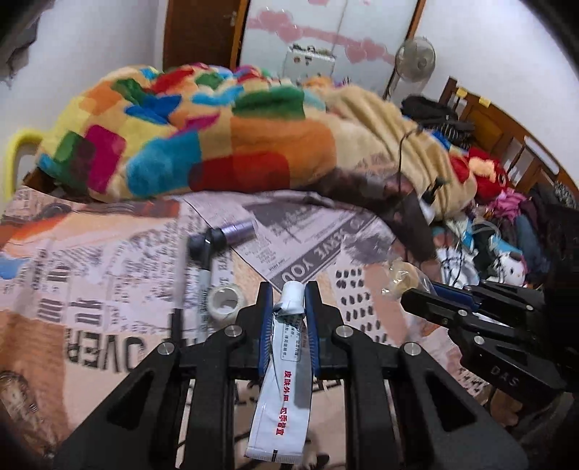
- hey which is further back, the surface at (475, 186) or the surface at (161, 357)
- the surface at (475, 186)
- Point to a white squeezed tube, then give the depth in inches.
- (286, 379), 3.6 inches
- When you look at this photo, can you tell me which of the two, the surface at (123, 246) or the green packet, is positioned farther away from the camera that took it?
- not in frame
